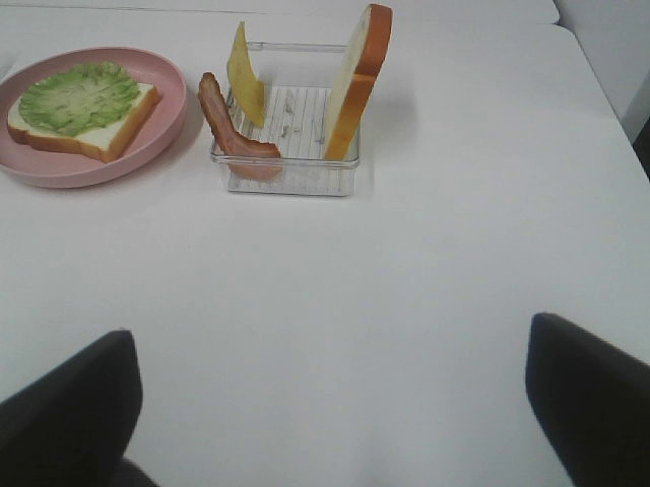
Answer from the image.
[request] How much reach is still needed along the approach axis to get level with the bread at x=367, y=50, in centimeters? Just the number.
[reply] 33.8
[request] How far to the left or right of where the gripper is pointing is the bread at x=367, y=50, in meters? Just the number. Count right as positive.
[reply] +0.042
